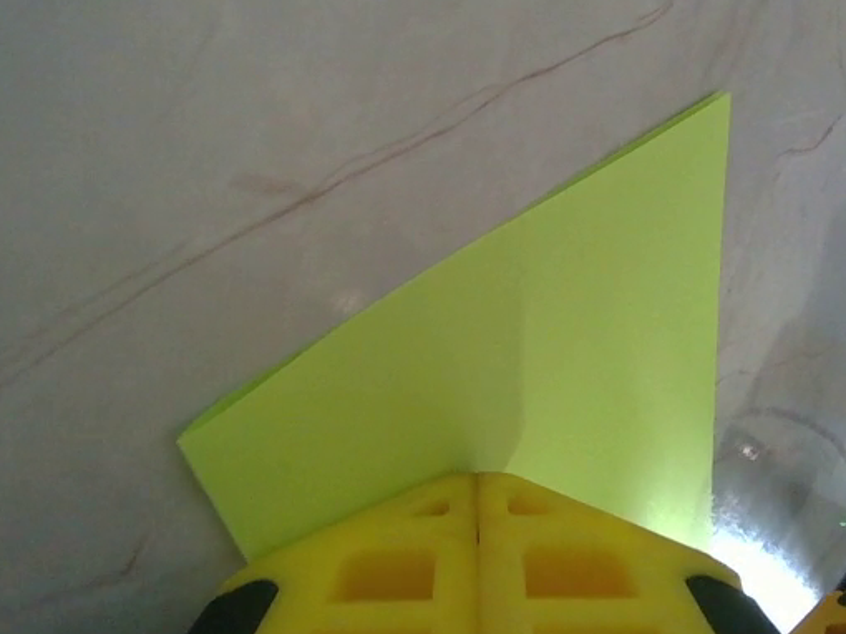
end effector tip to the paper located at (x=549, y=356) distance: 1.0 in.
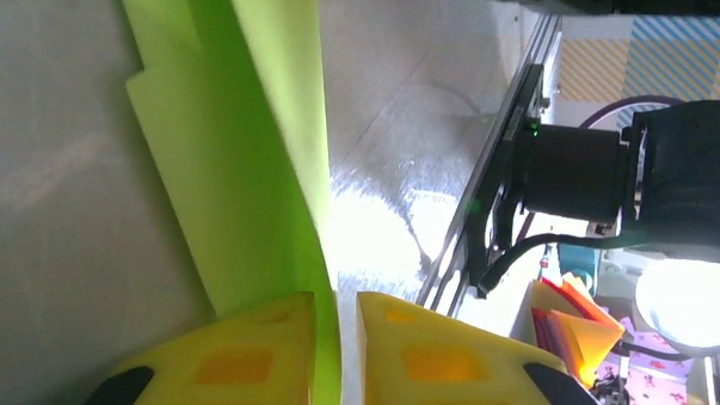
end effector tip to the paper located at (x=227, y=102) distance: 1.9 in.
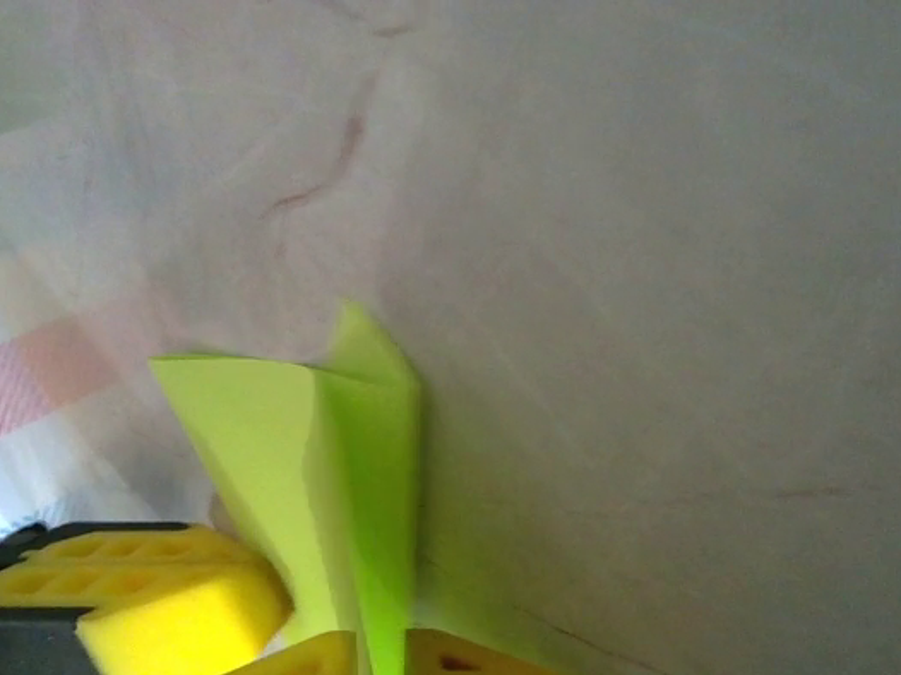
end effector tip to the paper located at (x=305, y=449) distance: 1.4 in.
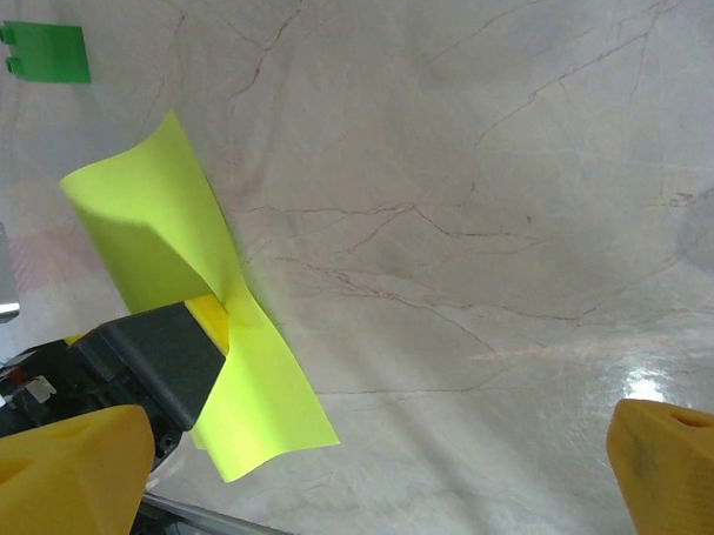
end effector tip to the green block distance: 11.5 in.
